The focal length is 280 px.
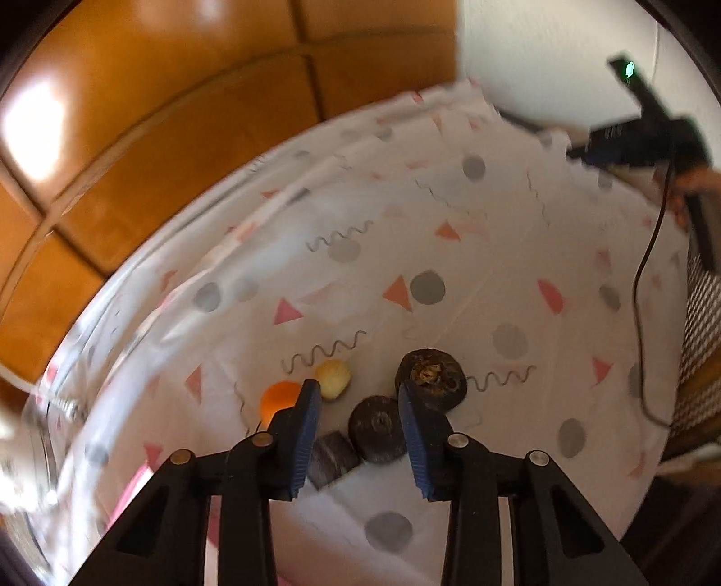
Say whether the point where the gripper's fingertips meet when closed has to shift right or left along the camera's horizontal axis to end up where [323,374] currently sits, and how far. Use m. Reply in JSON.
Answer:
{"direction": "left", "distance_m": 0.024}

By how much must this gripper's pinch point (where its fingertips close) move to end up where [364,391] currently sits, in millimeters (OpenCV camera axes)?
(4, 21, 63)

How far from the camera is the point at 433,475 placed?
63 mm

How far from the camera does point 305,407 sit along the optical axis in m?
0.088

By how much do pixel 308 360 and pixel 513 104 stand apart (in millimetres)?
657

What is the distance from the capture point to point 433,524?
13.9 cm

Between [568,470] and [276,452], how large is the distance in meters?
0.205

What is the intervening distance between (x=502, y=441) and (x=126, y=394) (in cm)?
33.2

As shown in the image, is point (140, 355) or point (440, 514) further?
point (140, 355)

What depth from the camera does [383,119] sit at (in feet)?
1.224

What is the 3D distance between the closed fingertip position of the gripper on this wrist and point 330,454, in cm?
5.1

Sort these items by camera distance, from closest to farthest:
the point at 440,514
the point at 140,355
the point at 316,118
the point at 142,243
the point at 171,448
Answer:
1. the point at 440,514
2. the point at 171,448
3. the point at 140,355
4. the point at 142,243
5. the point at 316,118

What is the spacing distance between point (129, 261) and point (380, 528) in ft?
1.276

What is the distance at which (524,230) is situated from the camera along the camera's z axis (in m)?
0.246

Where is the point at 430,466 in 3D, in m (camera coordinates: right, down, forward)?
(0.020, 0.042, 0.066)

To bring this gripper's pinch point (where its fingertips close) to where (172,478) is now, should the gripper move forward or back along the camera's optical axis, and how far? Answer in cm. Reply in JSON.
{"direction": "back", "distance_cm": 8.3}

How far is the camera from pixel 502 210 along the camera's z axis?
0.260m

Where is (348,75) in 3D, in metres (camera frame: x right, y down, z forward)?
(-0.016, -0.369, 0.310)

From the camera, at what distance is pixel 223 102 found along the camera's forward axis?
235mm

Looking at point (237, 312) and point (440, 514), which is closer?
point (440, 514)

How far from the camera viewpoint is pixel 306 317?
0.229 metres

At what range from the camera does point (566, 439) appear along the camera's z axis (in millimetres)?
147

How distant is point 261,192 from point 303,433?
0.319 meters

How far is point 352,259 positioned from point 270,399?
0.146 metres

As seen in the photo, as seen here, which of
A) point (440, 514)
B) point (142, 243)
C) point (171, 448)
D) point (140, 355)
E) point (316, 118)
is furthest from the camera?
point (316, 118)

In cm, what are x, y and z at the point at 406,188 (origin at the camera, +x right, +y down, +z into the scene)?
(4.9, -13.0, 26.3)

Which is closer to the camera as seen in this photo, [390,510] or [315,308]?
[390,510]
